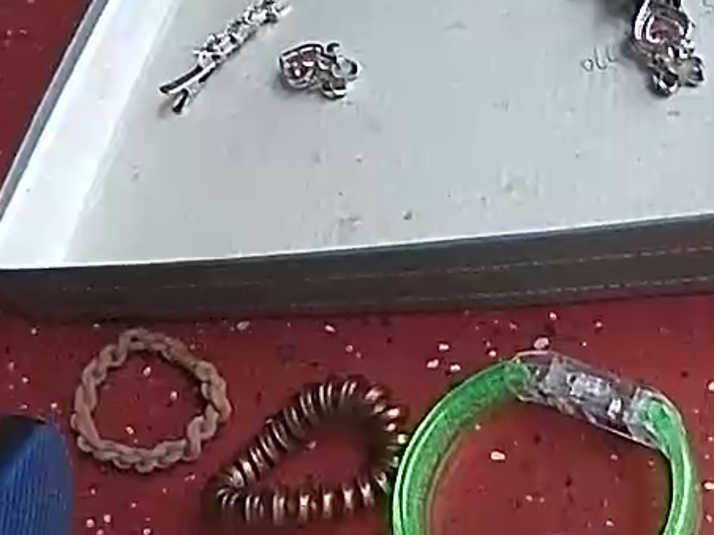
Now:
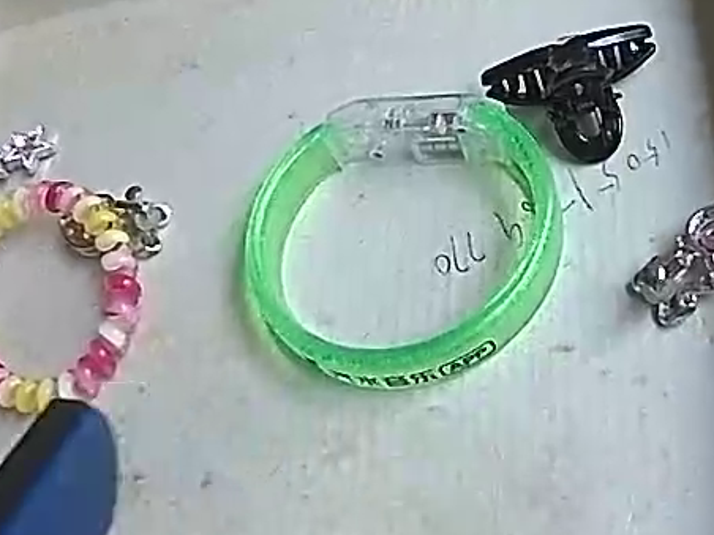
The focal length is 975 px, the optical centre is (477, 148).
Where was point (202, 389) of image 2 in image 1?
[407, 155]
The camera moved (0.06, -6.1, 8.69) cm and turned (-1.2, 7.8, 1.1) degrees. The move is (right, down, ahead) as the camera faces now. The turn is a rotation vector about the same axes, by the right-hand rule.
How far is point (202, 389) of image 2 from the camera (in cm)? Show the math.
Same point in image 1: (407, 155)
Lens distortion: too large to triangulate
Depth by eye ≈ 22.1 cm
